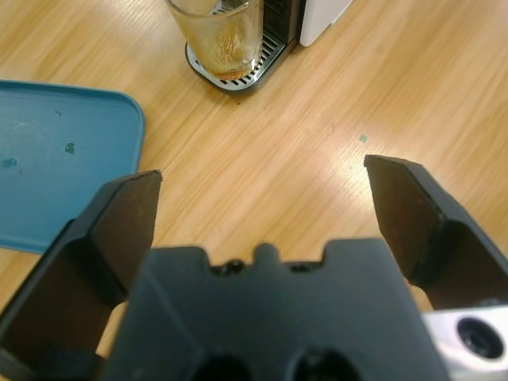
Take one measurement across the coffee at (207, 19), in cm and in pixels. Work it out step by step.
Physical size ~ 6.5 cm
Edges: (175, 19), (263, 19)
Apparent size = 263 - 175 = 88 px
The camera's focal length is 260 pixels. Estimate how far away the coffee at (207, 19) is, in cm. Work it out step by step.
Distance = focal length * physical size / apparent size = 260 * 6.5 / 88 = 19.2 cm
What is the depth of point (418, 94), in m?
0.276
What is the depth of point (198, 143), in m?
0.274
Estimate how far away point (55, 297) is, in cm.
6.5
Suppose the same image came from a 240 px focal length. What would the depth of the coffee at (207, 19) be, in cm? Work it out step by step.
Distance = focal length * physical size / apparent size = 240 * 6.5 / 88 = 17.7 cm
